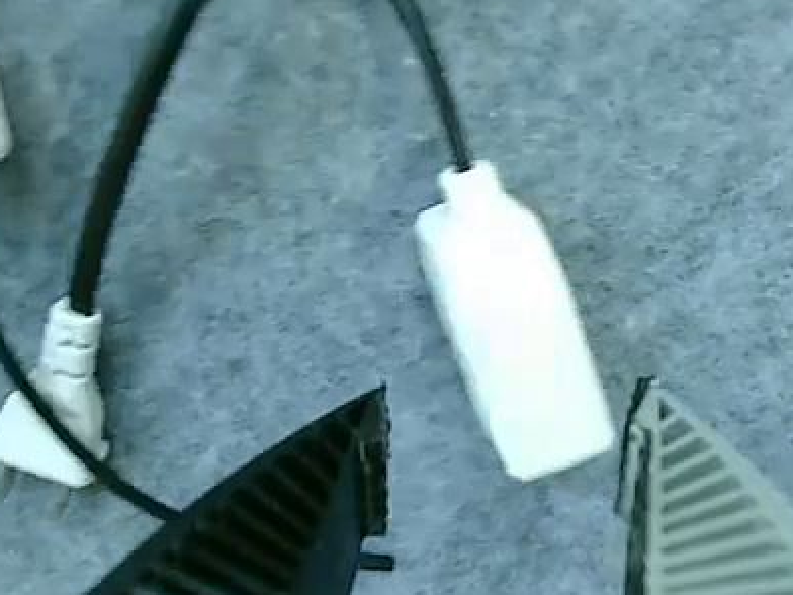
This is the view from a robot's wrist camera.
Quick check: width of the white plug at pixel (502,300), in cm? 2.4 centimetres.
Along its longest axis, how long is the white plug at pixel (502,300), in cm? 5.7 centimetres.
